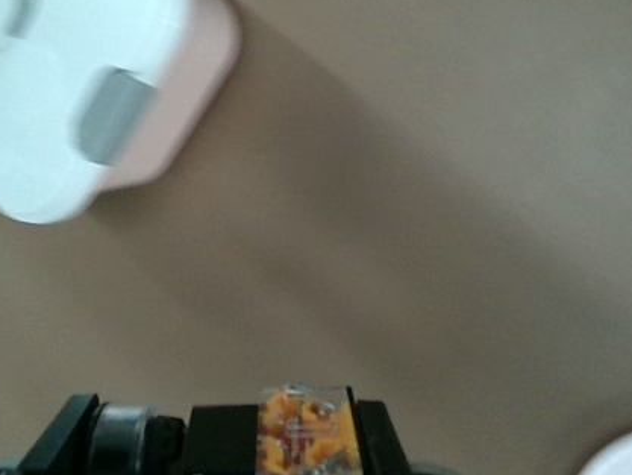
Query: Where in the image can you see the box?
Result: x=11, y=29
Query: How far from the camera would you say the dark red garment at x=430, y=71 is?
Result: The camera can't see the dark red garment from here.
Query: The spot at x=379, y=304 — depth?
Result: The spot at x=379, y=304 sits about 19.6 inches away.
